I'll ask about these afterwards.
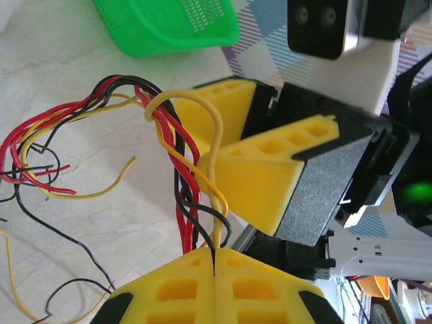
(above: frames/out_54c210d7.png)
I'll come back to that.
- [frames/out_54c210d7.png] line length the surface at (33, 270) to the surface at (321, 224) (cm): 27.4
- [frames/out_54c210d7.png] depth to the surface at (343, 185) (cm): 11.3
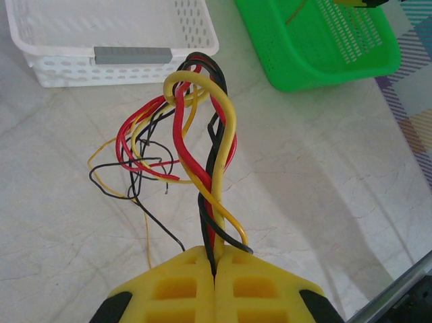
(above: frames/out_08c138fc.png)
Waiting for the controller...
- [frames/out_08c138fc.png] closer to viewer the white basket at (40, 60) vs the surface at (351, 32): white basket at (40, 60)
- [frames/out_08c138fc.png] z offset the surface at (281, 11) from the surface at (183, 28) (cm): 13.4
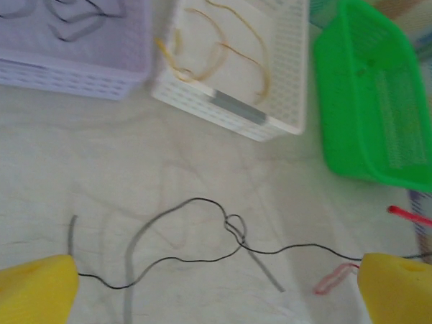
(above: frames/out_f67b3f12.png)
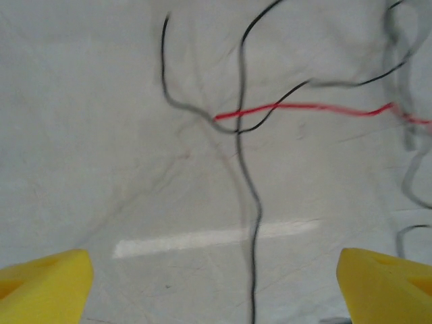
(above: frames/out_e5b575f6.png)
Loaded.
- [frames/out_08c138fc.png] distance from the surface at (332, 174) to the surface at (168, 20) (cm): 36.5
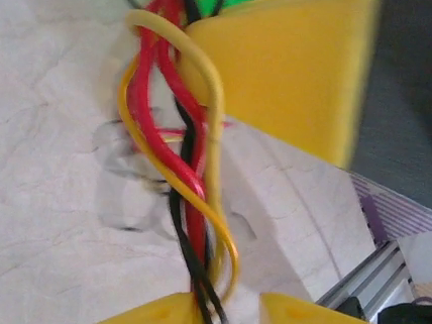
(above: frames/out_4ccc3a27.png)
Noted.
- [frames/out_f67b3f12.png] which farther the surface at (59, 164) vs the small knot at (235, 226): small knot at (235, 226)
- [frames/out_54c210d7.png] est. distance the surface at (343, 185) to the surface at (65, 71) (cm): 35.0
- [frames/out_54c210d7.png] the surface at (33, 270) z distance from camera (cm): 25.6
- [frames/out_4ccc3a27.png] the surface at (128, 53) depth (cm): 40.9
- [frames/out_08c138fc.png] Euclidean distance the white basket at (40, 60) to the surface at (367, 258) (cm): 51.7
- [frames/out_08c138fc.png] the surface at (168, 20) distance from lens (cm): 40.0
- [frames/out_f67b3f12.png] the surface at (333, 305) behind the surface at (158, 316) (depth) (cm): 14.2
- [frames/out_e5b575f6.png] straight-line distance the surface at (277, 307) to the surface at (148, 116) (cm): 18.2
